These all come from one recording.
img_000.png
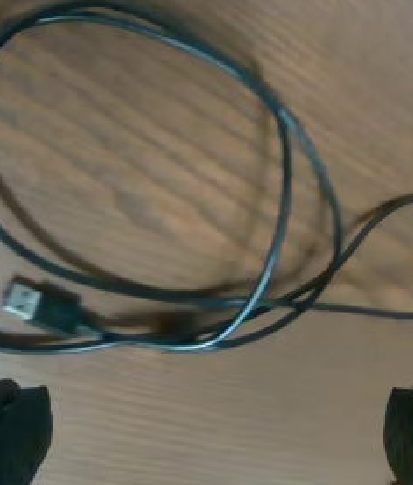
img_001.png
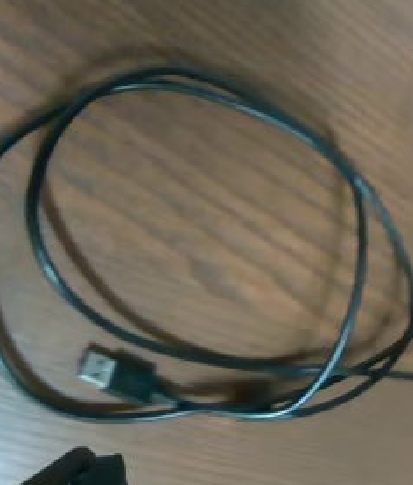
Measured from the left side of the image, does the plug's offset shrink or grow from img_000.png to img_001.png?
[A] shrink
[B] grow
B
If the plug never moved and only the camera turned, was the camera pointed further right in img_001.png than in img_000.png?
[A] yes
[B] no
B
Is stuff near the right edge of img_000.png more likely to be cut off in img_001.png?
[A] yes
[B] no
A
